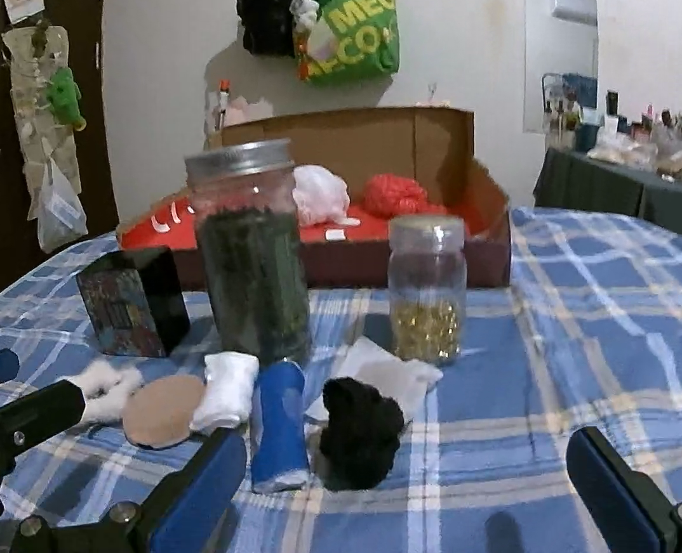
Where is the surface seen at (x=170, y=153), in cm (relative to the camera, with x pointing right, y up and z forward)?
(-72.9, 52.4, 147.9)

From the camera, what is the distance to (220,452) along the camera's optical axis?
0.312ft

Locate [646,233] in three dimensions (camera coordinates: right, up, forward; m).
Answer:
(0.381, 0.067, 0.380)

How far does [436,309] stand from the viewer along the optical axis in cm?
20.2

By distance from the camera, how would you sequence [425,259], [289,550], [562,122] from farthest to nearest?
1. [562,122]
2. [425,259]
3. [289,550]

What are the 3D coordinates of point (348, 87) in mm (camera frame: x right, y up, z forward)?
(6, 679, 1280)

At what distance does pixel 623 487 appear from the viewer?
0.06 meters

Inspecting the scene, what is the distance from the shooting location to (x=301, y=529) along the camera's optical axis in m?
0.12

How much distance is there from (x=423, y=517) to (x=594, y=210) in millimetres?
1020

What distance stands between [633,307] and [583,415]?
0.15m

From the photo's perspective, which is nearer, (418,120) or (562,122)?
(418,120)

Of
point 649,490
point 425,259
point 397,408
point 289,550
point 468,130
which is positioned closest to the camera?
point 649,490

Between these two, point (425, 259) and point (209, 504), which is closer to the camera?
point (209, 504)

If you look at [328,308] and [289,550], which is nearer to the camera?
[289,550]

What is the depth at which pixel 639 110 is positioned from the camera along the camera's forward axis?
1.08 metres

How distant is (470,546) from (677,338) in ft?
0.65

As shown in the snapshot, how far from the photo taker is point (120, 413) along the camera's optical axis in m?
0.18

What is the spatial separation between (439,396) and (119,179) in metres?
1.83

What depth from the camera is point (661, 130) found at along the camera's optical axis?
0.88 meters

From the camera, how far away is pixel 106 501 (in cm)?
13.6

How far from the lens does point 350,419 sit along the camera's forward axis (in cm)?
14.0

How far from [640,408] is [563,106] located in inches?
54.31

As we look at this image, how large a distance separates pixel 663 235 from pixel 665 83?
1300mm
